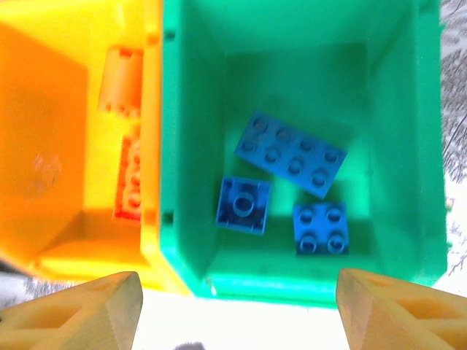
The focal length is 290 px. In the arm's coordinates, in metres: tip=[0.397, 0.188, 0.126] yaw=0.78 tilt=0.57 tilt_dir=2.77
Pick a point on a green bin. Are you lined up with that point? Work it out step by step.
Green bin: at (292, 280)
Spot straight below the gripper: (276, 236)
Offset right in the image ~ 0.013 m
Offset up in the image ~ -0.017 m
Image right, in the arm's axes = (cos(yaw), sin(yaw)) = (cos(0.78), sin(0.78)) = (0.711, 0.703)
Image up, in the arm's axes = (-sin(yaw), cos(yaw)) = (-0.703, 0.711)
Move = offset right * image right + offset up * image up = 0.013 * (0.711, 0.703) + (-0.017) * (-0.703, 0.711) = (0.021, -0.003) m
Target = tip + move = (0.397, 0.188) + (0.021, -0.003) = (0.418, 0.185) m
Length of the move = sqrt(0.021**2 + (-0.003)**2) = 0.021 m
Lined up (within 0.02 m)? 0.021 >= 0.02, so no
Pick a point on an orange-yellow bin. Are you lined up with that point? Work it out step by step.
Orange-yellow bin: at (44, 109)
Spot straight below the gripper: (276, 236)
Offset right in the image ~ -0.155 m
Offset up in the image ~ 0.093 m
Image right, in the arm's axes = (cos(yaw), sin(yaw)) = (cos(0.78), sin(0.78)) = (0.711, 0.703)
Image up, in the arm's axes = (-sin(yaw), cos(yaw)) = (-0.703, 0.711)
Move = offset right * image right + offset up * image up = -0.155 * (0.711, 0.703) + 0.093 * (-0.703, 0.711) = (-0.176, -0.043) m
Target = tip + move = (0.397, 0.188) + (-0.176, -0.043) = (0.221, 0.145) m
Length of the move = sqrt((-0.176)**2 + (-0.043)**2) = 0.181 m
Lined up (within 0.02 m)? 0.181 >= 0.02, so no
